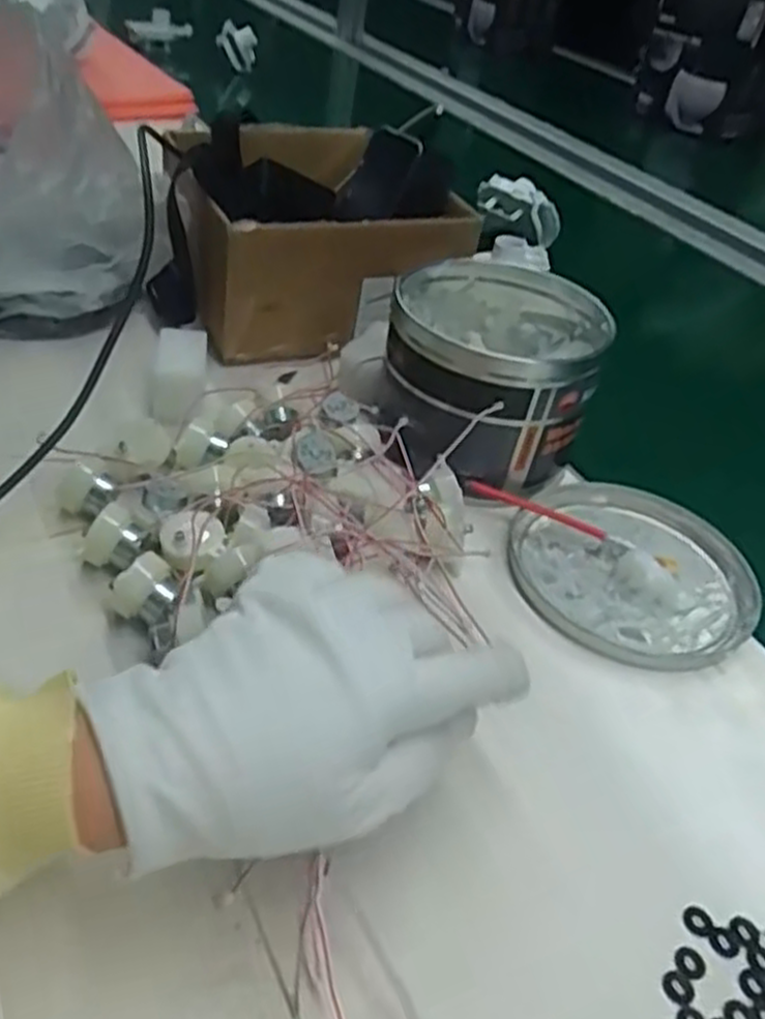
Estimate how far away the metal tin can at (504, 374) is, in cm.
52.1
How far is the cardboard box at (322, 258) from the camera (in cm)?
66.2
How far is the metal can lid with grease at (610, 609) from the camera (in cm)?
46.2
